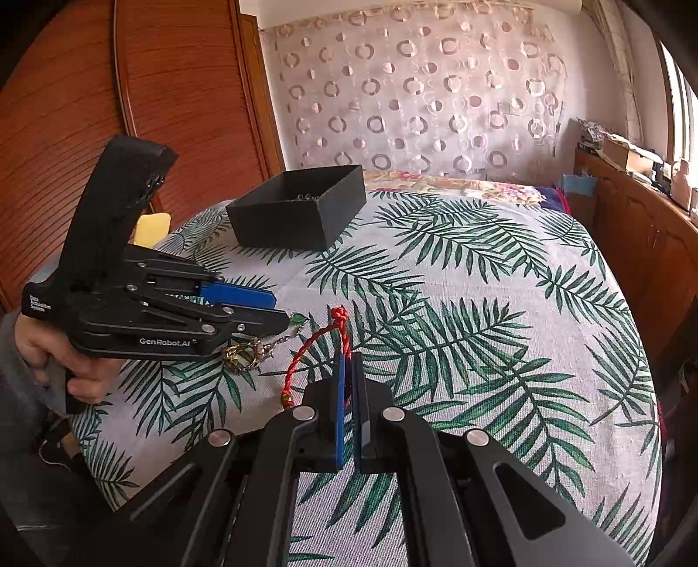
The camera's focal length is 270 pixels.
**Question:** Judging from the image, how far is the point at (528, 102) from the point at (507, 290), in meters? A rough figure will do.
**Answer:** 2.03 meters

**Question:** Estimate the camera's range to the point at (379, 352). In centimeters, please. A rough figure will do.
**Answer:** 16 centimeters

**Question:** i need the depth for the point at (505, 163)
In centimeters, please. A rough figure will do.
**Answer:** 158 centimeters

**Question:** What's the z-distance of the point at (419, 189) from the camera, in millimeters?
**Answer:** 1152 millimeters

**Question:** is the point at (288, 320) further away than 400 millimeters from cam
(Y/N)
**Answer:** N

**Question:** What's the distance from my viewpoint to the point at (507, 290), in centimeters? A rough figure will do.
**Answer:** 18 centimeters

